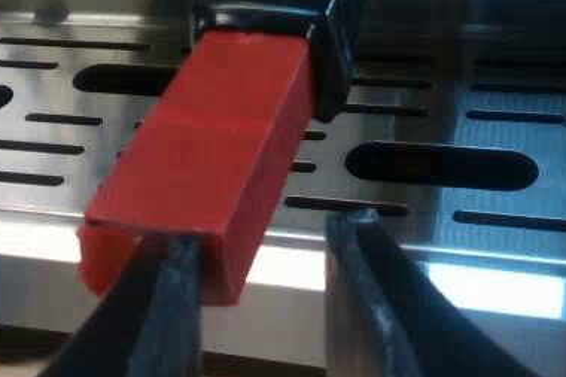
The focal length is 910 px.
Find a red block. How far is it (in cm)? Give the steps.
Location: (204, 164)
Endpoints: (135, 138), (278, 198)
Size in pixels = √((278 - 135)² + (198 - 138)²) = 155 px
Actual size ≈ 2.2 cm
Depth = focal length · actual size / size in pixels = 910 · 2.2 / 155 = 12.9 cm
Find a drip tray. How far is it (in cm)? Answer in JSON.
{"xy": [542, 176], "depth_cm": 26.4}
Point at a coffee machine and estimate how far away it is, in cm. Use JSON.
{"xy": [523, 127], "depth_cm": 28.4}
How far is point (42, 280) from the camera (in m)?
0.27
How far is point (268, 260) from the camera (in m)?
0.26
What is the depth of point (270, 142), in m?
0.13
